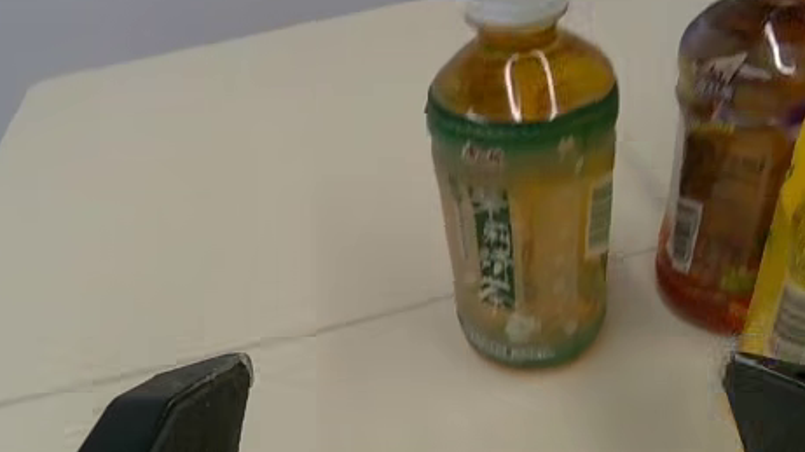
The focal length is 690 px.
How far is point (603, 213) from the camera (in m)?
0.237
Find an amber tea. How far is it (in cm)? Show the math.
Position in the image: (528, 196)
Edge pixels: (430, 143), (614, 154)
Size in the image = √((614 - 430)² + (154 - 143)²) = 184 px
Real size ≈ 6.0 cm
Depth = focal length · real size / size in the image = 690 · 6.0 / 184 = 22.5 cm
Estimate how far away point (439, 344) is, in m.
0.299
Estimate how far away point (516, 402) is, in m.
0.269
